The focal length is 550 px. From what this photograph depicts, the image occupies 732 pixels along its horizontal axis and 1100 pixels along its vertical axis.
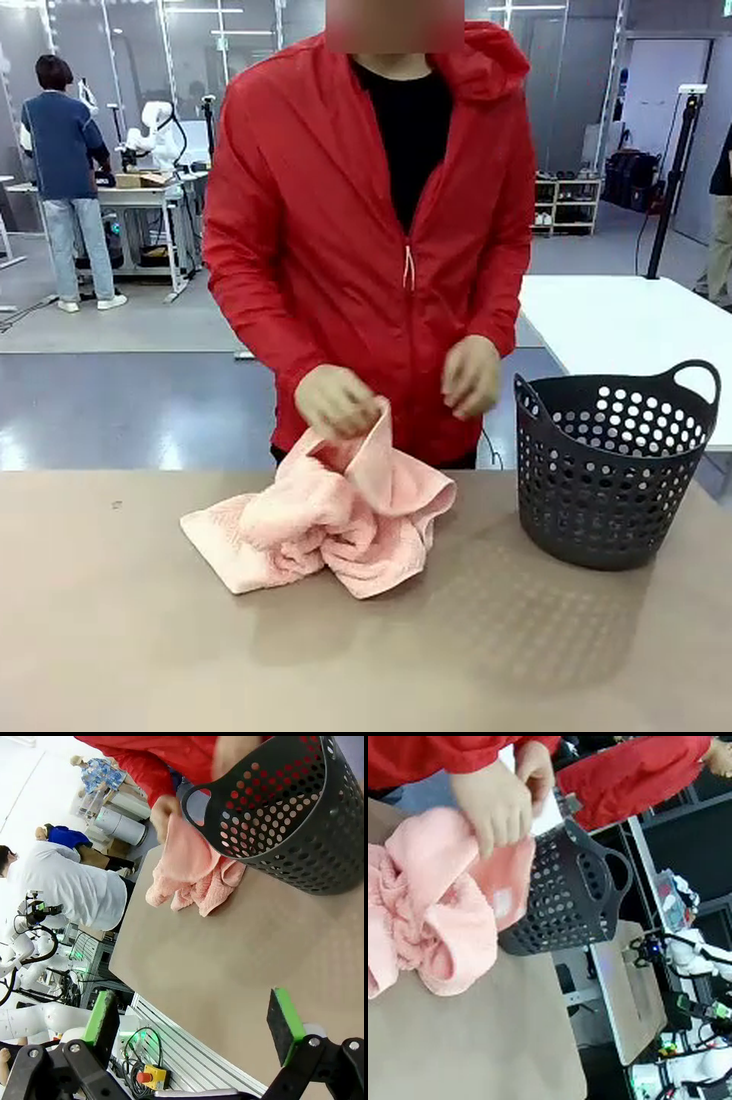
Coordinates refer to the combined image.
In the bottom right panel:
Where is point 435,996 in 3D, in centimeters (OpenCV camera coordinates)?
(-16.2, 11.2, 77.8)

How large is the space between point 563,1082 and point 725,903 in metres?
4.049

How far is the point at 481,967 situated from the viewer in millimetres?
785

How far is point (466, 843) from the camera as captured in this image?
28.03 inches

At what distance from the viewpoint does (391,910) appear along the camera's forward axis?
73.3cm

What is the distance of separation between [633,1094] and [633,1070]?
0.109m

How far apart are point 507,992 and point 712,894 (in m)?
4.184

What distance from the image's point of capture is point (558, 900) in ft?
3.141

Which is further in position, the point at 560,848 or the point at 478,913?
the point at 560,848

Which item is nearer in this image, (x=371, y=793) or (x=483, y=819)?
(x=483, y=819)

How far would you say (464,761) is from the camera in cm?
62.7

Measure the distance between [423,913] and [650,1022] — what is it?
205.0cm

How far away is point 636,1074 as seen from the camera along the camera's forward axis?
2136mm

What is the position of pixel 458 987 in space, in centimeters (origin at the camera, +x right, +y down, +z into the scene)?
(-12.8, 9.8, 77.1)

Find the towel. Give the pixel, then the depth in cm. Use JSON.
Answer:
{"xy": [400, 907], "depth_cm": 73.2}

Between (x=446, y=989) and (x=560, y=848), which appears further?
(x=560, y=848)

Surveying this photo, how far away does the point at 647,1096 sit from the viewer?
2132 mm

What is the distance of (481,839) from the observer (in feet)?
2.297
